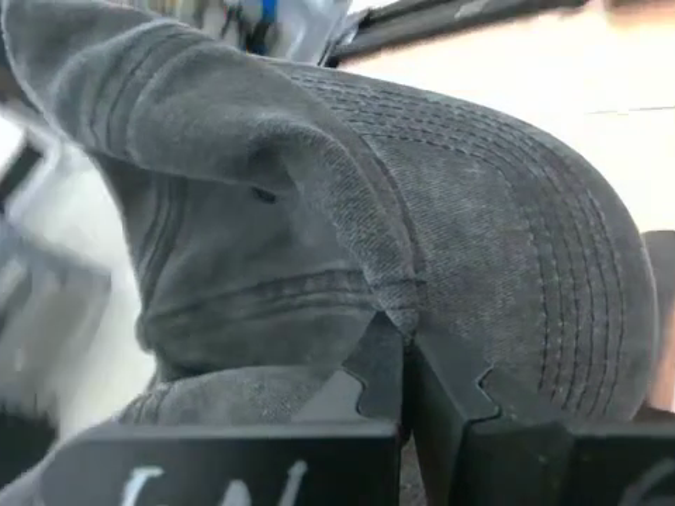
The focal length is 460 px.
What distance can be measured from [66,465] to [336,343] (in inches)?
3.93

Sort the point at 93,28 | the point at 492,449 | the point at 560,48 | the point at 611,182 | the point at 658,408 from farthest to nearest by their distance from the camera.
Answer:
the point at 560,48 → the point at 611,182 → the point at 658,408 → the point at 93,28 → the point at 492,449

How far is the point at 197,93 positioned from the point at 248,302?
2.49 inches

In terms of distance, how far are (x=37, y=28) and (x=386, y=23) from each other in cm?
56.4

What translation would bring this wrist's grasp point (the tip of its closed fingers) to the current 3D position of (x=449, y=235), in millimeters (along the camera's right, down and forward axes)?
(14, -25, 12)

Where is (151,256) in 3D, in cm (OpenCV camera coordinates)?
(-6.3, 0.1, 15.7)

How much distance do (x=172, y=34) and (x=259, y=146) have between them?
0.164ft

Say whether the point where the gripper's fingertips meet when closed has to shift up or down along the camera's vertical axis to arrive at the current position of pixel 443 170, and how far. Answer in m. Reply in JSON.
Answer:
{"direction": "up", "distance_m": 0.043}

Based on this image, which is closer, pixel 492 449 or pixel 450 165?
pixel 492 449

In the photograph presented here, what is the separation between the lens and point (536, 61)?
43.5cm

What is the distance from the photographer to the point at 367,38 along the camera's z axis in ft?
2.043

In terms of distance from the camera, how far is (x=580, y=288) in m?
0.125

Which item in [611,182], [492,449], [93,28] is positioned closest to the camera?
[492,449]

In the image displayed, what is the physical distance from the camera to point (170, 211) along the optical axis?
0.153 m

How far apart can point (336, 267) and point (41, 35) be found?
114 mm

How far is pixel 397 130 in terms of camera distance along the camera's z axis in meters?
0.128

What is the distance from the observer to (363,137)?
12.5 centimetres

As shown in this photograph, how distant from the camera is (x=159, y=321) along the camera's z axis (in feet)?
0.507

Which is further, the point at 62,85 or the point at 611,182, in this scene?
the point at 611,182

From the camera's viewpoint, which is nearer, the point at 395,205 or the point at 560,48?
the point at 395,205

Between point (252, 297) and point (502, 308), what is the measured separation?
2.96 inches

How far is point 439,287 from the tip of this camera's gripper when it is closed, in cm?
1.8

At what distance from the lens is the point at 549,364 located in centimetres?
12.6

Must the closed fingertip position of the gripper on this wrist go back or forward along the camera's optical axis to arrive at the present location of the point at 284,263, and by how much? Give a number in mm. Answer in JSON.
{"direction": "forward", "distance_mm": 30}

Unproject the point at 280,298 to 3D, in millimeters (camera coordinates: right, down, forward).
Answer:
(-17, 14, 140)

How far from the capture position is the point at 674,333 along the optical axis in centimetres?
24.6

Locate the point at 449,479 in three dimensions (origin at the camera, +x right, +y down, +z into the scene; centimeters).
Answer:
(1.7, 3.5, 6.9)
